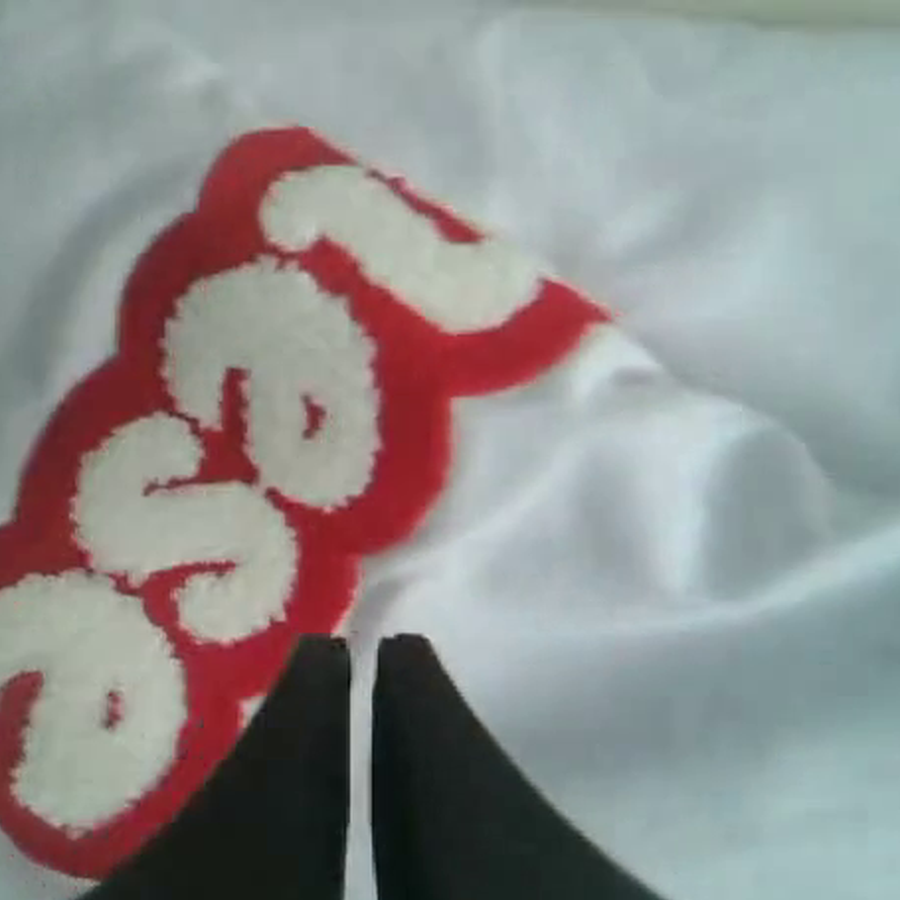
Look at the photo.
TCP lateral offset to the cloth seen at (758, 497) (centimeters; positive means left): -8
